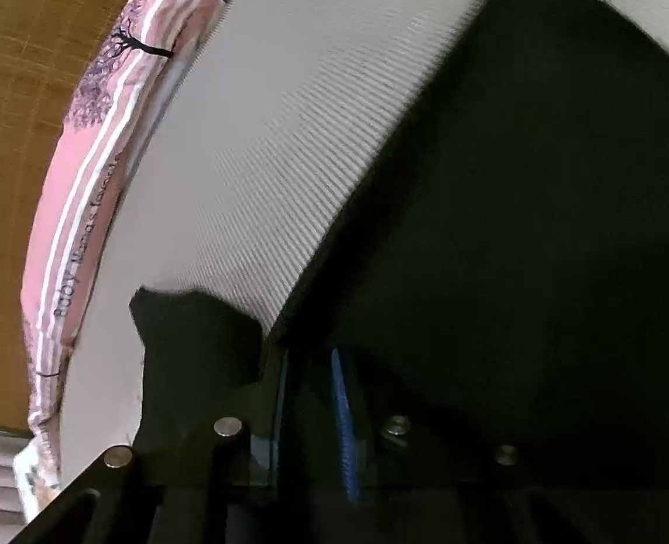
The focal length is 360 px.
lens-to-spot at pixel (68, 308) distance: 423 millimeters.
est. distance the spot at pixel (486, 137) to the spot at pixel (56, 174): 479 millimeters.
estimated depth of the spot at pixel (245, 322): 155 millimeters.
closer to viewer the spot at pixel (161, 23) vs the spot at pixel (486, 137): The spot at pixel (486, 137).
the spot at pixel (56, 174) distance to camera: 349 millimeters.
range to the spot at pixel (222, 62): 251 millimeters.
